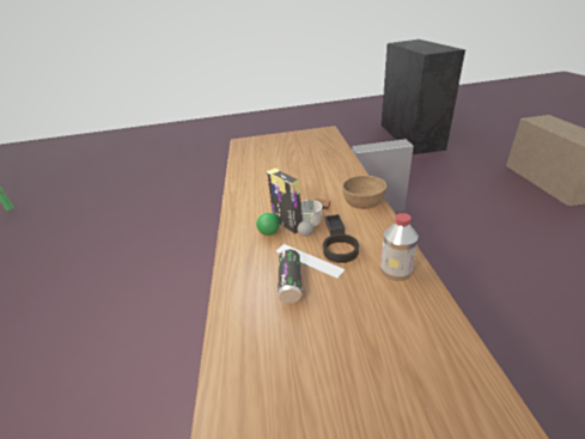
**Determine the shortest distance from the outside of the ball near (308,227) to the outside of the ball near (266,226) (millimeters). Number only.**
53

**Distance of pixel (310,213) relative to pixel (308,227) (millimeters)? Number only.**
53

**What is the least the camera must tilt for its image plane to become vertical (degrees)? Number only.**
33

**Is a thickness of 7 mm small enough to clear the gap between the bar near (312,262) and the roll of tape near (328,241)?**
yes

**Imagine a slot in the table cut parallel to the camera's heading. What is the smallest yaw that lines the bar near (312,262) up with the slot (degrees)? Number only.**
49

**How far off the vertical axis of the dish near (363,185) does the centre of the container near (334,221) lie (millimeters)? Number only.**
170

